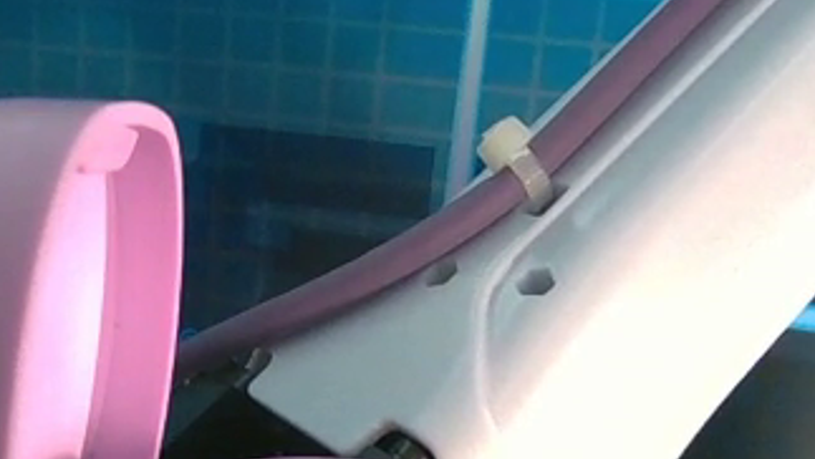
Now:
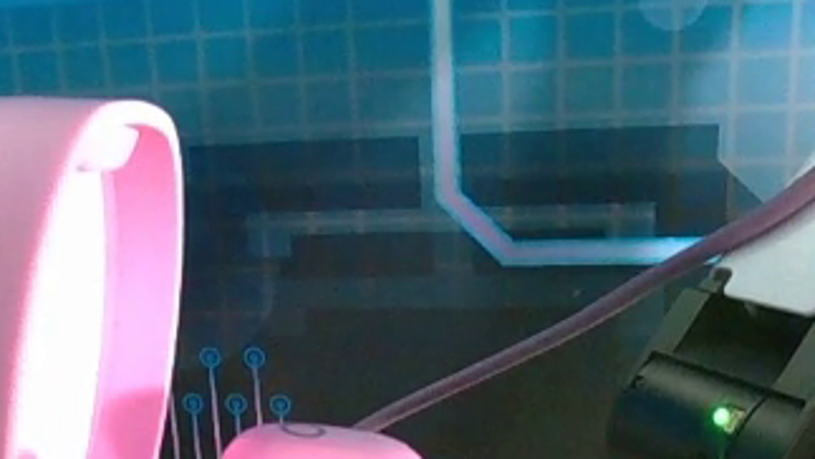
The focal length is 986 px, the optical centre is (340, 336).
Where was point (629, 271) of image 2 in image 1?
hidden
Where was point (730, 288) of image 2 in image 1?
moved
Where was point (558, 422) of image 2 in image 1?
hidden
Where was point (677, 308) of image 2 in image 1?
moved
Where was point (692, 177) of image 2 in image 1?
hidden
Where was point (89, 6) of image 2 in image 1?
out of view
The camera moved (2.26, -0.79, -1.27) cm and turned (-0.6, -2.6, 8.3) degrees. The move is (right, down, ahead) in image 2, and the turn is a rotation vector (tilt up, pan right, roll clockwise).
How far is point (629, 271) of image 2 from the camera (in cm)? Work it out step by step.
In image 1: hidden, so can't triangulate
Depth ≈ 69.7 cm
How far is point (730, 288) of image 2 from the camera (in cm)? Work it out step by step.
In image 1: it moved, so can't triangulate
Depth ≈ 29.7 cm
